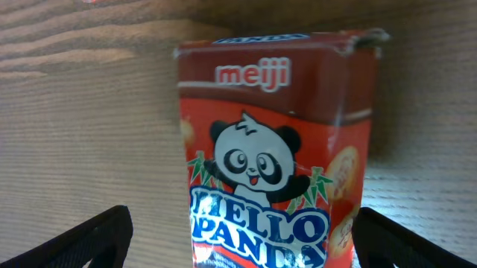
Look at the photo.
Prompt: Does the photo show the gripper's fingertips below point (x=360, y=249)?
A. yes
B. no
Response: B

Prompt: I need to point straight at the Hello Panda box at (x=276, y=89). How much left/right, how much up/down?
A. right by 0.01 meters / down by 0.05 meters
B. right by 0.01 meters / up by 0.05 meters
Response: B

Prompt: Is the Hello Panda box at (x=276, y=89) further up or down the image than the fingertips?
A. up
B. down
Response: A

